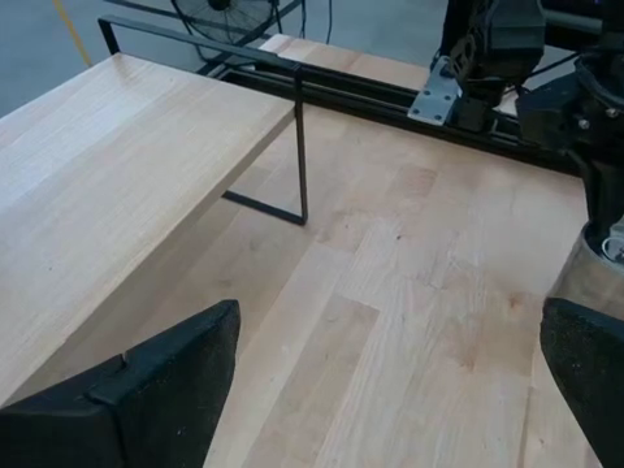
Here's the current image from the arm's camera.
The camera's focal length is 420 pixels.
Along the camera's optical axis, how much farther is the point at [568, 208] than the point at [538, 98]? Report lengths in cm.
Looks like 16.1 centimeters.
Along the camera's optical axis, how much farther is the point at [113, 72] than the point at [265, 401]? Report lengths in cm.
Looks like 5.5 centimeters.
Kindly provide the distance between the point at [265, 401] and the point at [424, 332]. Report lengths in cm.
Approximately 15.0 centimeters.
depth of the point at [424, 332]
Report lengths in cm.
It's roughly 37.4 centimeters from the lens.
Are the camera and the point at [597, 289] more than 14 centimeters apart?
yes
how far is it the point at [597, 289] to the point at [113, 72]
Report lengths in cm.
Close to 45.8 centimeters.
